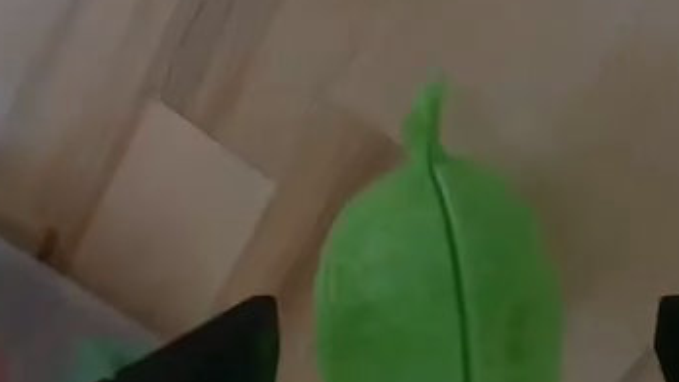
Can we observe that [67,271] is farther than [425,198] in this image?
Yes

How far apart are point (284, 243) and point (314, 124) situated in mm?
31

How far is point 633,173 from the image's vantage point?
128 mm

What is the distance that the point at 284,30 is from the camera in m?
0.152

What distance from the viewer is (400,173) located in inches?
4.88

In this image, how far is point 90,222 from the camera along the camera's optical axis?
0.588 feet

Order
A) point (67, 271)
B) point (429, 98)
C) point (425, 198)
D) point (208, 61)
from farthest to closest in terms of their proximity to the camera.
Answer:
1. point (67, 271)
2. point (208, 61)
3. point (429, 98)
4. point (425, 198)

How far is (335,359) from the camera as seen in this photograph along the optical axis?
12.4 cm

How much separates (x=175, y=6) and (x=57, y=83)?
4.1 centimetres

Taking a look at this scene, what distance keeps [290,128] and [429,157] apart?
0.136ft

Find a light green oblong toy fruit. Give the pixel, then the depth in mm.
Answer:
[441, 343], 114 mm

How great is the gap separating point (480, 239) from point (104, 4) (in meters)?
0.113

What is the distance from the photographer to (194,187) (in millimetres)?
166

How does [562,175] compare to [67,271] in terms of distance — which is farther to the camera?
[67,271]

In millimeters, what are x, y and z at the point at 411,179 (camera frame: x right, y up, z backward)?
(14, 2, -121)

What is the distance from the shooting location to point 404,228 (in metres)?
0.116

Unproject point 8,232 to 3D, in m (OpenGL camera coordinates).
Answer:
(-0.092, -0.012, -0.189)

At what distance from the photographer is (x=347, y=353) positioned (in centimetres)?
12.2
